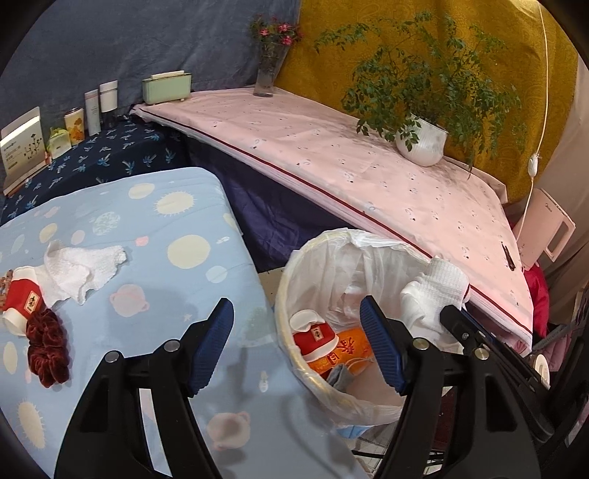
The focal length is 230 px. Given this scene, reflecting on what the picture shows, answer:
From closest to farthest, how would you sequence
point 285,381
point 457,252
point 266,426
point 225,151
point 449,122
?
point 266,426 → point 285,381 → point 457,252 → point 225,151 → point 449,122

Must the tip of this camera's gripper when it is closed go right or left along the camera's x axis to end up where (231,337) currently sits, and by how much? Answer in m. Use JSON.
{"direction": "left", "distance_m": 0.058}

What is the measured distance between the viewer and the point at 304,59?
0.830 metres

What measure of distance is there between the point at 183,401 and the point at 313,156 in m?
0.433

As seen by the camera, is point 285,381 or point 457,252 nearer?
point 285,381

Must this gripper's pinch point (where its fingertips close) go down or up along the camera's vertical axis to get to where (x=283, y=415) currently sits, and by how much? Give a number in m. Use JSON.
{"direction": "down", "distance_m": 0.112}

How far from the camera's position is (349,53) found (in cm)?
69.1

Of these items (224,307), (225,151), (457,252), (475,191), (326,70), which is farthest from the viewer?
(326,70)

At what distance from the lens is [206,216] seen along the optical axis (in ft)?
0.985

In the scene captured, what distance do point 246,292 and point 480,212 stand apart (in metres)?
0.624

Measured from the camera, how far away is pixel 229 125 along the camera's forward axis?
462 millimetres

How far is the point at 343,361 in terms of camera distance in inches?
13.20

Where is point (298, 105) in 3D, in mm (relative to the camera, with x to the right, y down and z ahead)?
(13, -551, 822)

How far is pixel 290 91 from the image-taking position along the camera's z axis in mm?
998

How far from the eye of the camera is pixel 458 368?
6.1 cm

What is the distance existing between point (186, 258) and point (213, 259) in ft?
0.111

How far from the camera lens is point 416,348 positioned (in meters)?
0.069

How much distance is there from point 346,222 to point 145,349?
0.325 meters

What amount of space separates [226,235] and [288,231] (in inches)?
16.09

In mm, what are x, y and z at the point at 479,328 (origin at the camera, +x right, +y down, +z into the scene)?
(138, 66, 118)

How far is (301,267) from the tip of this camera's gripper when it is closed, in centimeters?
13.9

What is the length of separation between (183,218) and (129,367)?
257mm

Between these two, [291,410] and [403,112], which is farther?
[403,112]

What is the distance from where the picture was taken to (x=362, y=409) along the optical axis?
142mm

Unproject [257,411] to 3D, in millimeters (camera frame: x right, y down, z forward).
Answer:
(-31, 142, 146)

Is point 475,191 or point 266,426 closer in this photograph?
point 266,426

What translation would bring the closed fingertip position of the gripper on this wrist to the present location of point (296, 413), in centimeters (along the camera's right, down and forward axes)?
(0.1, 11.2, 2.0)
